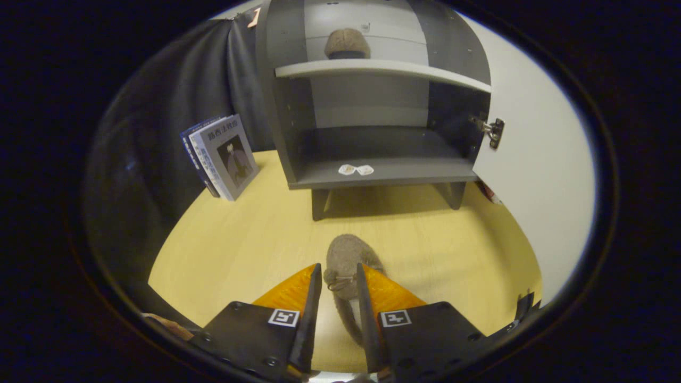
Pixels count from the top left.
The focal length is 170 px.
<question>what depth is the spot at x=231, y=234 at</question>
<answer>about 34.2cm</answer>
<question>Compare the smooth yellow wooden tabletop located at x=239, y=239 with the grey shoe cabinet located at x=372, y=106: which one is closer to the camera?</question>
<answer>the smooth yellow wooden tabletop</answer>
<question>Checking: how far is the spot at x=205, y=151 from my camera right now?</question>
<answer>about 32.5cm</answer>
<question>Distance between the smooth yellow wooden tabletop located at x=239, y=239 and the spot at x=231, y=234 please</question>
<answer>about 3.3cm</answer>
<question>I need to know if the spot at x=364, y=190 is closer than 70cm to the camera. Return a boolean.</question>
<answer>true</answer>
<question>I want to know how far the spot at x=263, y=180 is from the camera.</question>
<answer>about 51.2cm</answer>
